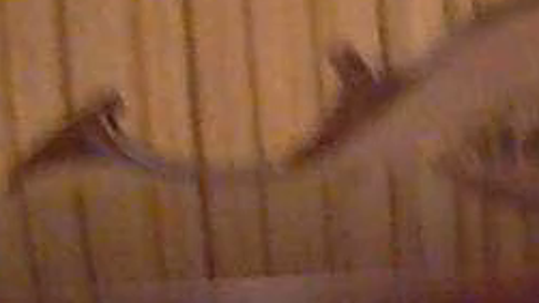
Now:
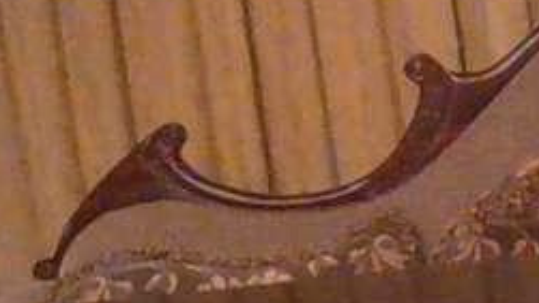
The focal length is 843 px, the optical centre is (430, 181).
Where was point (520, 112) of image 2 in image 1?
[431, 106]
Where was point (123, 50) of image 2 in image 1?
[66, 26]
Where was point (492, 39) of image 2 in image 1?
[415, 42]
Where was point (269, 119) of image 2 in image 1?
[202, 101]
